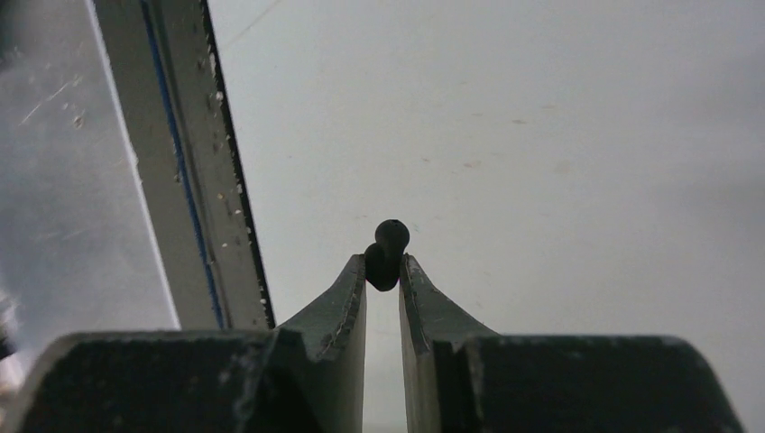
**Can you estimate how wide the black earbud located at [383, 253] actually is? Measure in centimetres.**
About 1.2 cm.

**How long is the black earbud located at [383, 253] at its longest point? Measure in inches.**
About 1.0 in.

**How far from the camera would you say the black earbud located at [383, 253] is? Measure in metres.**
About 0.137 m.

